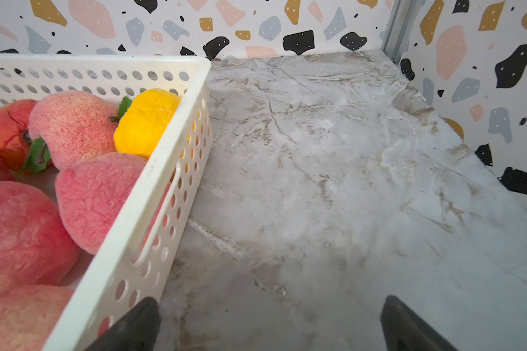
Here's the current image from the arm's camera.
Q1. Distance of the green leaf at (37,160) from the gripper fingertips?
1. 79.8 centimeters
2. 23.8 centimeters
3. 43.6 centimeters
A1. 2.

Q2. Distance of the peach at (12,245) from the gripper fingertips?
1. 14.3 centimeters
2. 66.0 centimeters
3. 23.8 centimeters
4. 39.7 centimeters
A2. 1.

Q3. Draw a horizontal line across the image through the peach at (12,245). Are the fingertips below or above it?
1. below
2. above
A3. 1.

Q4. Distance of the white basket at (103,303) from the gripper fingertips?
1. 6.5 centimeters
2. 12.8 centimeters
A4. 1.

